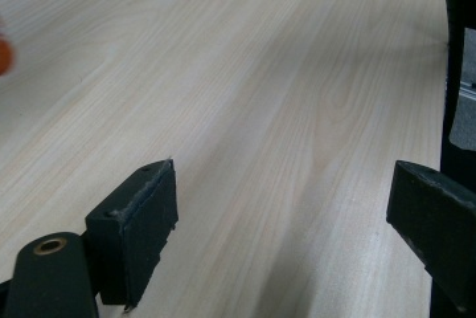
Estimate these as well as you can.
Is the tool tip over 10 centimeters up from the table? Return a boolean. False
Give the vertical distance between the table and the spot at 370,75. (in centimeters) ~0.0 centimeters
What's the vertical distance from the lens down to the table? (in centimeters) ~14.1 centimeters
